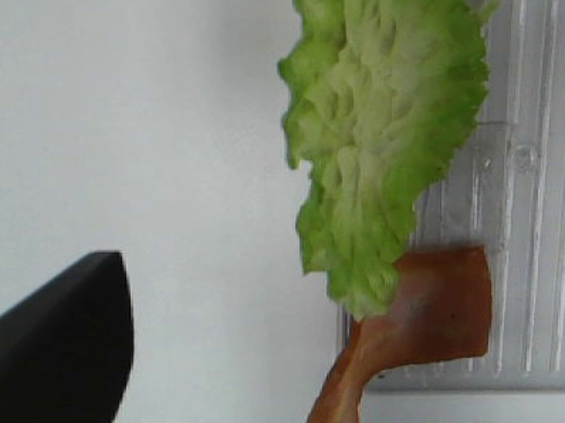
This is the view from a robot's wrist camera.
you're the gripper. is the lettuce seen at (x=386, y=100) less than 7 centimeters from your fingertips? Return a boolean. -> false
